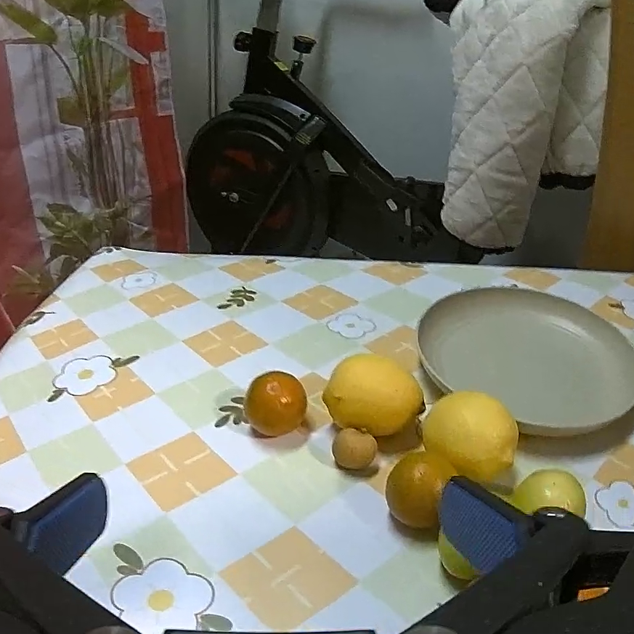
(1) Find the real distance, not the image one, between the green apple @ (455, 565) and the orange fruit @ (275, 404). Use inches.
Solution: 6.2
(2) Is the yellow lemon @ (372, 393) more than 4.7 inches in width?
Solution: no
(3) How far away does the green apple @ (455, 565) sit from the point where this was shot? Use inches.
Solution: 9.9
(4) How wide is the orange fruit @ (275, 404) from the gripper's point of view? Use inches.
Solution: 1.6
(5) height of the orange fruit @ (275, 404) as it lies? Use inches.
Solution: 1.5
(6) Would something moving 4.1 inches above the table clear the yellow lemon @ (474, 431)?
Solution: yes
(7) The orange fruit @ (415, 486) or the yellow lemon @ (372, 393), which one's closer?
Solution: orange fruit
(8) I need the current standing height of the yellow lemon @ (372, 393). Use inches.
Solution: 2.0
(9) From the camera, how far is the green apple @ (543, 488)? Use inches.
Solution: 10.5
